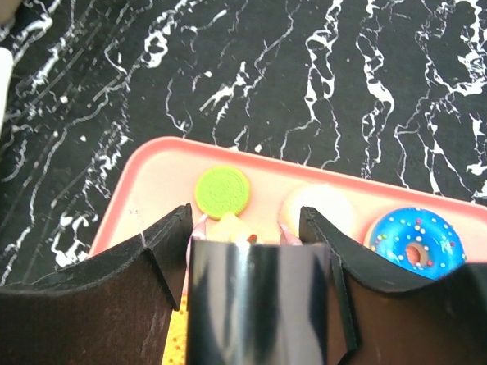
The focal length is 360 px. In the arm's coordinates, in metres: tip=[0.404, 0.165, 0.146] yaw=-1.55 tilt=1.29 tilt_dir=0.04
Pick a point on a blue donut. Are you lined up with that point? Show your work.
Blue donut: at (412, 225)
Spot straight below the gripper: (260, 264)
Gap right in the image ≈ 0.105 m
Gap up in the image ≈ 0.019 m
Image right, in the arm's axes = (cos(yaw), sin(yaw)) = (cos(-1.55), sin(-1.55)) = (0.021, -1.000)
Image up, in the arm's axes = (-sin(yaw), cos(yaw)) = (1.000, 0.021)
Move = gap right * image right + gap up * image up = 0.105 * (0.021, -1.000) + 0.019 * (1.000, 0.021) = (0.021, -0.105) m
New position = tip + move = (0.404, 0.165) + (0.021, -0.105) = (0.425, 0.060) m
Length of the move = sqrt(0.021^2 + (-0.105)^2) = 0.107 m
Lined up (within 0.02 m)? 0.107 >= 0.02, so no
